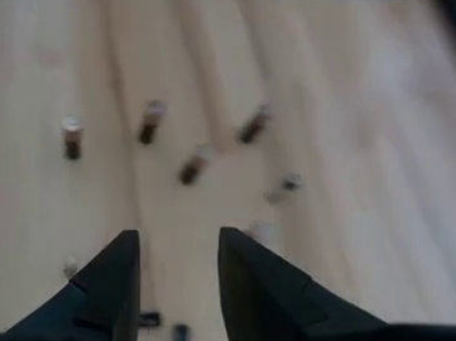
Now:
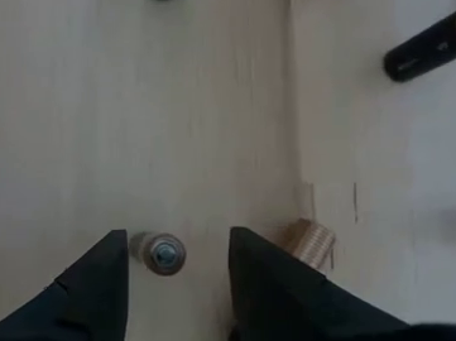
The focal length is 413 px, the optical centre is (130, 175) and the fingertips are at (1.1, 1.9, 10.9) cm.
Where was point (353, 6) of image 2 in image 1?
[162, 153]
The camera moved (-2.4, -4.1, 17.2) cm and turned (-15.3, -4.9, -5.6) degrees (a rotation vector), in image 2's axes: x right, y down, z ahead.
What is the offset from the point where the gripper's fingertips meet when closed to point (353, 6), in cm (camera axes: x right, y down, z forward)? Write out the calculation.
Match in image 1: (162, 153)
Lens distortion: small
Corrected for the turn = (162, 153) rotated by (15.3, 4.9, 5.6) degrees = (208, 43)
Shift in x = 208 - 353 = -145 px
Pixels from centre = 208 - 130 = 78 px
Depth = (focal length * move right - pixels from centre * move ahead) / shift = (413 * (-2.4) - 78 * 17.2) / (-145) = (-991.2 - 1341.6) / (-145) = -2332.8 / (-145) = 16.1 cm
Right of the camera: about 8.8 cm
Down from the camera: about -6.7 cm
From the fingertips = (right, down, depth) - fingertips = (8.8, -6.7, 16.1) - (1.1, 1.9, 10.9) = (7.7, -8.6, 5.2) cm
Between the fingers? no
